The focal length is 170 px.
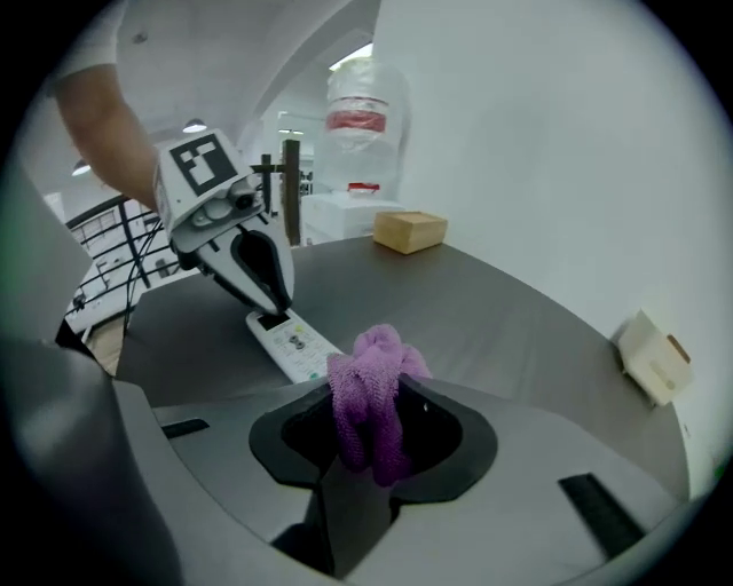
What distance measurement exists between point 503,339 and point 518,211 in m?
0.394

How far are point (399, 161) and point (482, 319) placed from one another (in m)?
0.640

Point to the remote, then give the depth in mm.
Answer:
(291, 342), 157 mm

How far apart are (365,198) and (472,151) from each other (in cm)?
37.4

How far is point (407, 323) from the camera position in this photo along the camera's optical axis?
0.229 m

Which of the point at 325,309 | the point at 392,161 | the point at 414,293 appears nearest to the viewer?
the point at 325,309

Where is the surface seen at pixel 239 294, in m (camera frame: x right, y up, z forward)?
(-0.133, -0.004, 0.146)

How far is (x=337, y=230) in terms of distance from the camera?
496mm

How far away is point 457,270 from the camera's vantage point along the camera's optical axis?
398 millimetres

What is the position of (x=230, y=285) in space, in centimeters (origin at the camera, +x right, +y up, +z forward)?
(-13.9, 0.5, 13.9)

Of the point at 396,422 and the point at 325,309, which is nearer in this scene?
the point at 396,422

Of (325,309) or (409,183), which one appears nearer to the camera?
(325,309)

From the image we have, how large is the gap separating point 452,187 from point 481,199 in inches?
4.08

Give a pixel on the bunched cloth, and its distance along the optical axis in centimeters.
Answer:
(369,394), 8.2 centimeters

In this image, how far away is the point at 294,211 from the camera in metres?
1.728

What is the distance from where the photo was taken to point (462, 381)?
0.533ft

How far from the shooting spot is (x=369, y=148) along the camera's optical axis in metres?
0.430

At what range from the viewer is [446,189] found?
505 mm

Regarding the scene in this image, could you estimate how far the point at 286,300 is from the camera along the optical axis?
0.174m
